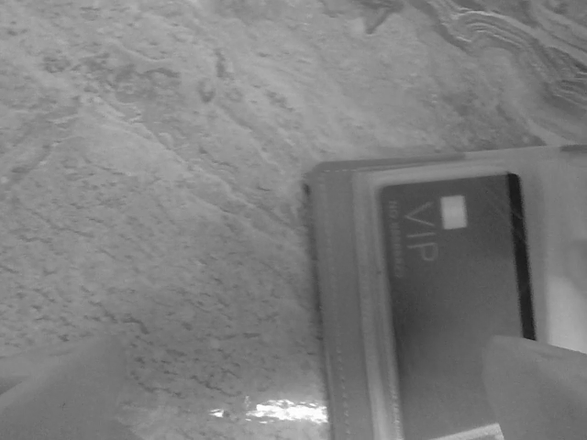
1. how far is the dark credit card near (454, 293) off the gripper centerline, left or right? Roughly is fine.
Maybe 2 inches to the right.
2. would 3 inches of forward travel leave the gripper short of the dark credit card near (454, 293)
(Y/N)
N
